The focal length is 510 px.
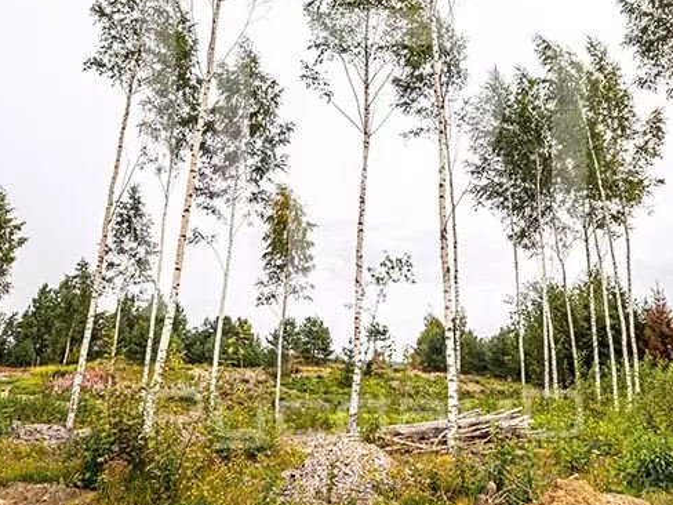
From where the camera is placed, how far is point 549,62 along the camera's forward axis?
2072 cm

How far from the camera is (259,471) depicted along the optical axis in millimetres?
9645

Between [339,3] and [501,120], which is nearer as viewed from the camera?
[339,3]

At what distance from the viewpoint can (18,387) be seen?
29659 millimetres

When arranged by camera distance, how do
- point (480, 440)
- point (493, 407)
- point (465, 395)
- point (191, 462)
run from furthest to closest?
point (465, 395)
point (493, 407)
point (480, 440)
point (191, 462)

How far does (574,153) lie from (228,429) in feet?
58.6

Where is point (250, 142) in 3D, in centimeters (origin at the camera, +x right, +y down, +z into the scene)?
(-360, -489, 2153)

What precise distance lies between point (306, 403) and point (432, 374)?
20.2 meters

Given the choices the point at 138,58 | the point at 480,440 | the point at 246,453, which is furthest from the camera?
the point at 138,58

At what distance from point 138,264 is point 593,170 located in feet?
72.1

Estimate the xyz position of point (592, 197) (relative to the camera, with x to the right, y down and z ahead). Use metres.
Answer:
(11.44, -2.62, 22.02)

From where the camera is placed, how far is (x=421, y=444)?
1264cm

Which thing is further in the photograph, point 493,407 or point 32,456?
point 493,407

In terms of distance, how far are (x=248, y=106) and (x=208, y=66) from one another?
30.3ft

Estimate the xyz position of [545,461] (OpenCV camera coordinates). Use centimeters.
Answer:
(399, 380, 1015)

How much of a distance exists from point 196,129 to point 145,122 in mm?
8080

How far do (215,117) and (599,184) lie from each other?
53.0ft

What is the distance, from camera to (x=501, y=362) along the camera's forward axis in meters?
47.0

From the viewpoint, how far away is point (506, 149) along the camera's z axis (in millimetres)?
21691

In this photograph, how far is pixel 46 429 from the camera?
15481mm

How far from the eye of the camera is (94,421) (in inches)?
344

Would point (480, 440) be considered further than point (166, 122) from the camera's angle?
No

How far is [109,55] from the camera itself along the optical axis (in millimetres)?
16223
